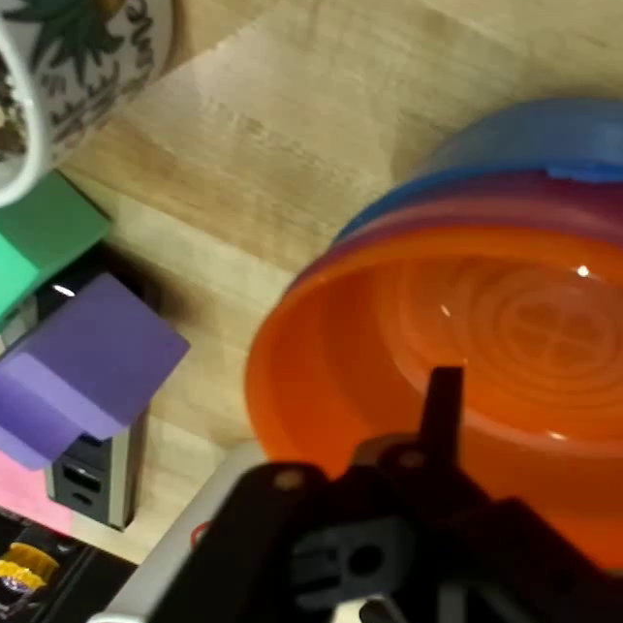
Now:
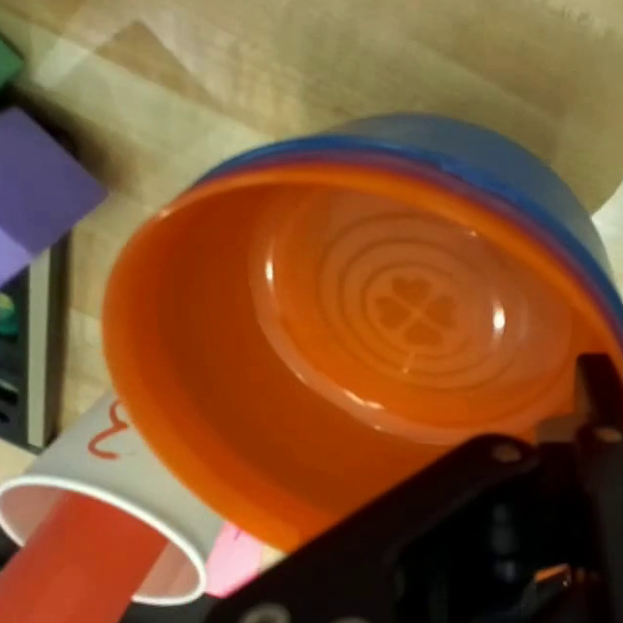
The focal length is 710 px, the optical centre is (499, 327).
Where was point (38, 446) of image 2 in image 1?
[118, 525]
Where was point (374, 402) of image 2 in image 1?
hidden
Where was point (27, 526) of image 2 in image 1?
out of view
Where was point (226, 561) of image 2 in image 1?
hidden
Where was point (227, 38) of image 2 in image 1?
[306, 217]
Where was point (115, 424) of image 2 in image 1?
hidden
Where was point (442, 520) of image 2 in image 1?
on the gripper
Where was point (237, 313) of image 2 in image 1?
hidden
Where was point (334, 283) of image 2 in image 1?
hidden
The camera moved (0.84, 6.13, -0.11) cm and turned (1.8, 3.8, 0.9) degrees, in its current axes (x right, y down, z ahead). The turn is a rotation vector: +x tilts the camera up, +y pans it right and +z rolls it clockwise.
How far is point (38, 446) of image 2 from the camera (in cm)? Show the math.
Same point in image 1: (118, 525)
Lens distortion: small
Corrected for the turn = (118, 525) rotated by (-1.8, -3.8, -0.9) degrees = (54, 564)
Shift in y = 564 - 446 = 118 px
Pixels from centre = 564 - 327 = 237 px
Depth = (focal length * move down - pixels from centre * move ahead) / shift = (710 * 6.13 - 237 * (-0.11)) / 118 = (4352.3 - (-26.07)) / 118 = 4378.37 / 118 = 37.1 cm
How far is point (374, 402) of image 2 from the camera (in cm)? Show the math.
Same point in image 1: hidden, so can't triangulate
Depth by eye: about 21.5 cm
